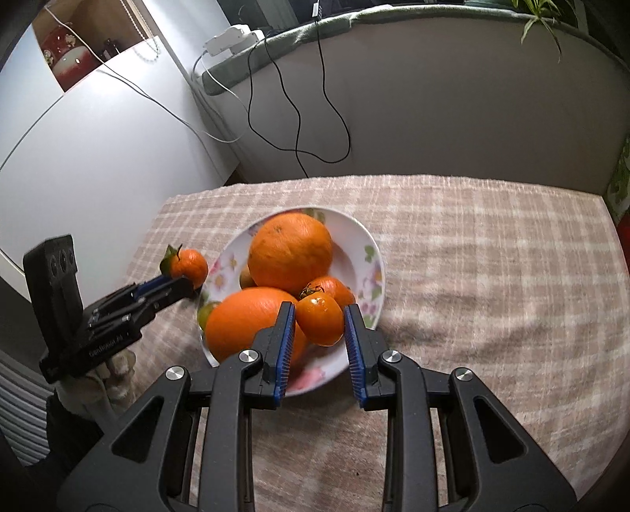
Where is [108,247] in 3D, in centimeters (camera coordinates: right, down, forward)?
(-45.1, -0.2, 38.2)

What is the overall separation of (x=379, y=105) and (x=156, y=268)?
1.782ft

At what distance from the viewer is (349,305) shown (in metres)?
0.121

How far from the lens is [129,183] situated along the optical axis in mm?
416

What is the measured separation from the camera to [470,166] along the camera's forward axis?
19.02 inches

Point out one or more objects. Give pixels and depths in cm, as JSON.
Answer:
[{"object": "table", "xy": [492, 276], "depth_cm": 16.8}, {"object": "flowered plate", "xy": [370, 252], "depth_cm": 19.1}, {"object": "small mandarin", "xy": [335, 286], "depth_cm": 16.6}, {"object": "small orange tomato", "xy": [320, 318], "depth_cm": 12.8}]

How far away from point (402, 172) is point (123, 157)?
68.6cm

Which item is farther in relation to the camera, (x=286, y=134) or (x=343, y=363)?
(x=286, y=134)

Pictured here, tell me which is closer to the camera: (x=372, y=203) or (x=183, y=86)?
(x=372, y=203)

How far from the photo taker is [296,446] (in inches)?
5.64

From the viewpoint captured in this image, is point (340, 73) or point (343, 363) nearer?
point (343, 363)

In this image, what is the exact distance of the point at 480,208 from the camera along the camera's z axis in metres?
0.208

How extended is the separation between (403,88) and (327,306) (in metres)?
0.477

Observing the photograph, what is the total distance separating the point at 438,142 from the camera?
0.471 m

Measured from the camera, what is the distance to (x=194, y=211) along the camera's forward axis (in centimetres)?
39.9

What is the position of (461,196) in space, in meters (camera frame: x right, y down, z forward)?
(0.156, -0.056, 0.224)

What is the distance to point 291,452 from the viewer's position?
0.140 m

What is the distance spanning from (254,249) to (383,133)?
0.464 meters
